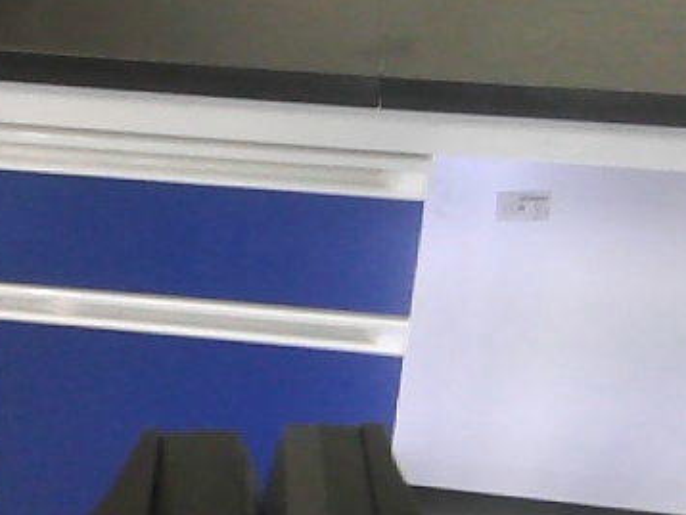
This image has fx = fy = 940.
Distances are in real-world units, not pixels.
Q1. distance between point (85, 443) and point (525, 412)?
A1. approx 613 mm

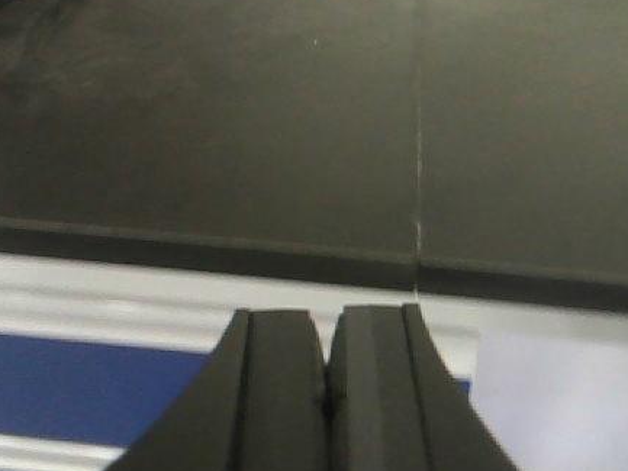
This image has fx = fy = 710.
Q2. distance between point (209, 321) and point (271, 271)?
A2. approx 77 mm

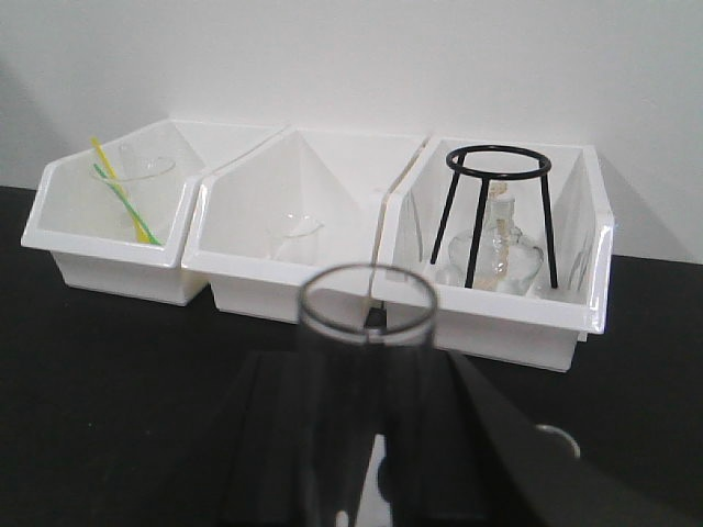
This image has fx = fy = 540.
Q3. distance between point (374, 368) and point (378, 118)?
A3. approx 506 mm

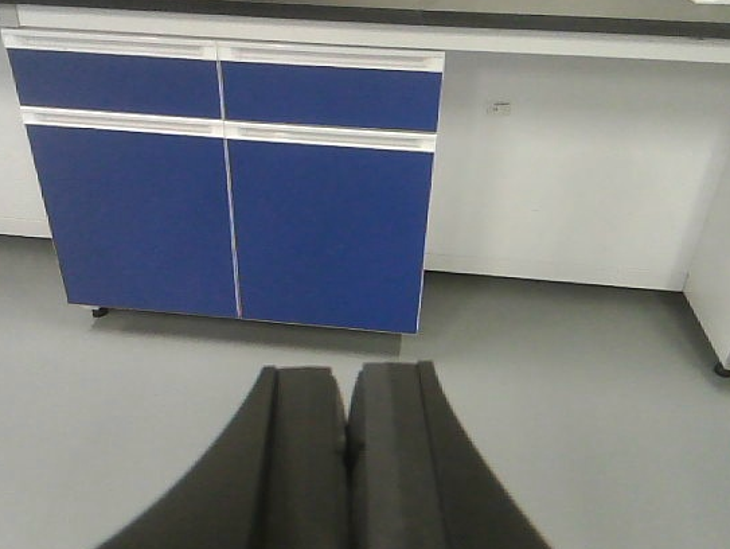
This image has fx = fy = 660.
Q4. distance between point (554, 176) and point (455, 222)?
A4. approx 255 mm

